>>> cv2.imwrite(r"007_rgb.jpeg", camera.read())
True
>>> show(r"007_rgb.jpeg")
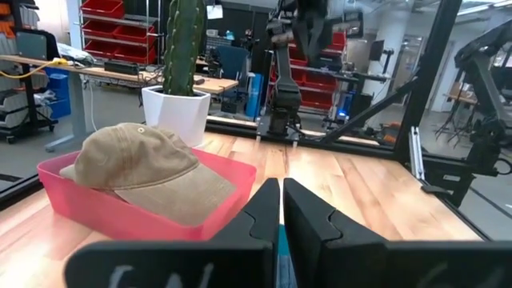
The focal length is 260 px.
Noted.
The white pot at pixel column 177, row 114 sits 20.9 inches from the camera.
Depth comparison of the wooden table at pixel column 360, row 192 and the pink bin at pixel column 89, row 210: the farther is the wooden table.
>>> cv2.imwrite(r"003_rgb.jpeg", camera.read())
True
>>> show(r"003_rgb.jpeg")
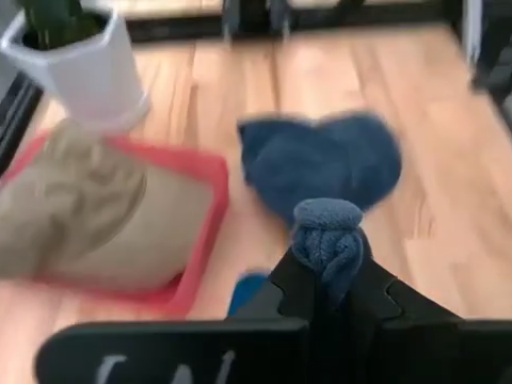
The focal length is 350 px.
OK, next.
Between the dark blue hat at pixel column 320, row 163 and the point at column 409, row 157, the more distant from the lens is the point at column 409, row 157.
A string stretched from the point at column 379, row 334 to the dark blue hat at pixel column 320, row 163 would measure 13.8 inches.
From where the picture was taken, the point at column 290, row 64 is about 24.0 inches away.
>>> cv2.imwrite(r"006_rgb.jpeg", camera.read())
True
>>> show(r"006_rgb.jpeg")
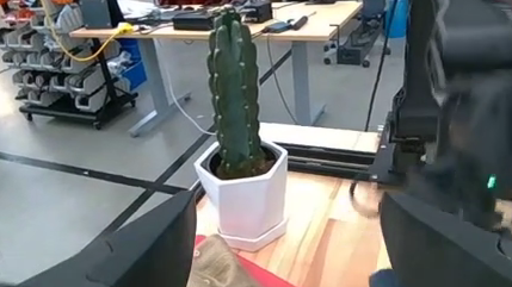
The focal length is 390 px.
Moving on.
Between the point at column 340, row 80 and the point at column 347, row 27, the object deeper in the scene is the point at column 340, row 80.
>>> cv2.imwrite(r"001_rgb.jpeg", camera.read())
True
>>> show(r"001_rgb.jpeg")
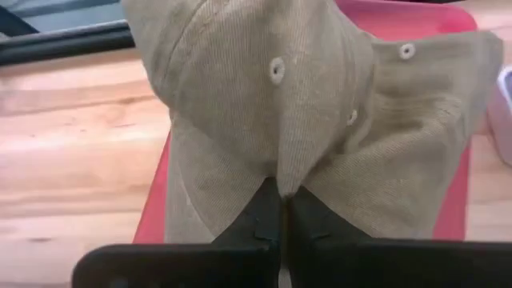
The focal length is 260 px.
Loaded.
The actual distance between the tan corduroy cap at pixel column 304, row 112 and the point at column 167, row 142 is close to 7.3 inches.
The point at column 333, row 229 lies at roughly 2.5 inches from the camera.
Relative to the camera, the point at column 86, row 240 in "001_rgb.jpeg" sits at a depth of 9.5 inches.
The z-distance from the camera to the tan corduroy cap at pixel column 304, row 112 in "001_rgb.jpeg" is 3.9 inches.
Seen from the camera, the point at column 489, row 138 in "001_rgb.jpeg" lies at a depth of 8.4 inches.
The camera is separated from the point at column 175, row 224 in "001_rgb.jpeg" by 5.2 inches.
